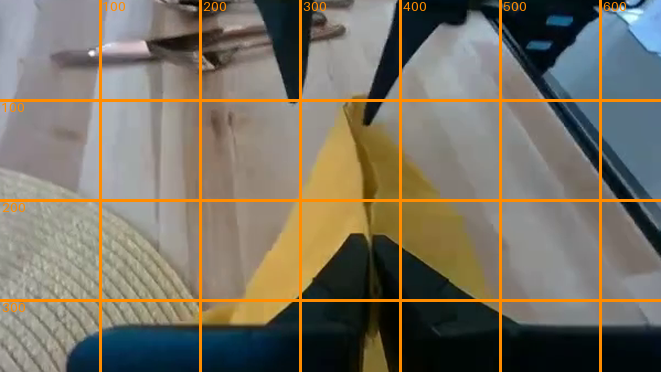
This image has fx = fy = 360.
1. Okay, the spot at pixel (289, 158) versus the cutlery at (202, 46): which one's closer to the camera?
the spot at pixel (289, 158)
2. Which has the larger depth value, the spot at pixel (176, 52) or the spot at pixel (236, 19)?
the spot at pixel (236, 19)
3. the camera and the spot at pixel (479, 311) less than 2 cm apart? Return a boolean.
false
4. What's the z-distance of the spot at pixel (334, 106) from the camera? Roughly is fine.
29 cm
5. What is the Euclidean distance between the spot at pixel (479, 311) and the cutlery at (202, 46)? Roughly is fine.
30 cm
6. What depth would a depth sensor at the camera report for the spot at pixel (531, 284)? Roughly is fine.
24 cm
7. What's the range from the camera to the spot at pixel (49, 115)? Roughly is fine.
23 cm
